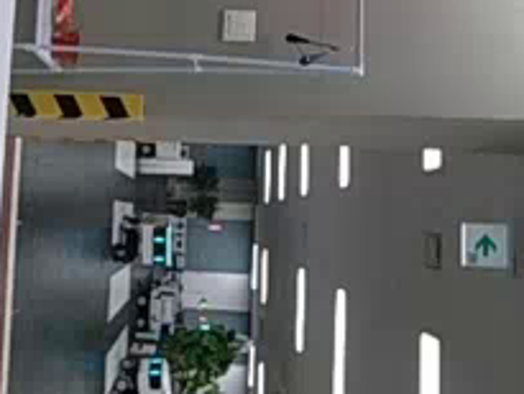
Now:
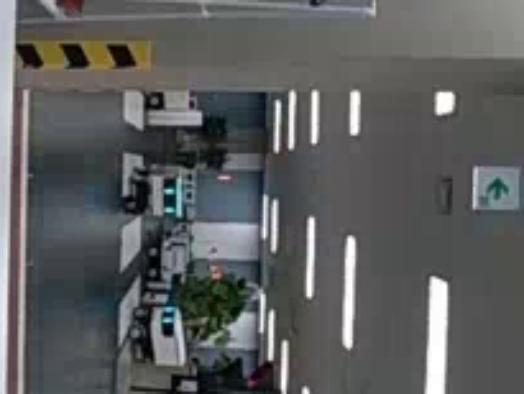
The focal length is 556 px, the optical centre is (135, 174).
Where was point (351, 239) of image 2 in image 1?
[341, 292]
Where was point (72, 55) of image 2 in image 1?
[66, 105]
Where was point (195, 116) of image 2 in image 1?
[186, 165]
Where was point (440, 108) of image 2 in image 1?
[428, 164]
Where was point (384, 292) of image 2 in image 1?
[375, 348]
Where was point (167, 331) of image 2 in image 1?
[154, 383]
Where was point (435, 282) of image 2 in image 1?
[426, 339]
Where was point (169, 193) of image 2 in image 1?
[159, 241]
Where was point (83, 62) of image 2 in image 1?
[75, 113]
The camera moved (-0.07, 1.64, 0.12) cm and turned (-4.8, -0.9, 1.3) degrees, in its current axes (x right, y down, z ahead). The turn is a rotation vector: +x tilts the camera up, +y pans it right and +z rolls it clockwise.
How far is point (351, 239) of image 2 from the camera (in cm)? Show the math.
Same point in image 1: (341, 292)
Lens distortion: small
Without the rotation = (341, 292) rotated by (4.8, 0.9, -1.3) degrees = (350, 240)
Shift in x = 350 - 351 = -1 px, too small to triangulate
Estimated depth ≈ 630.2 cm
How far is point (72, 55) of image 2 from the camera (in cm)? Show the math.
Same point in image 1: (66, 105)
Lens distortion: small
Without the rotation = (66, 105) rotated by (4.8, 0.9, -1.3) degrees = (72, 59)
Shift in y = 59 - 55 = 4 px, too small to triangulate
Estimated depth ≈ 220.0 cm
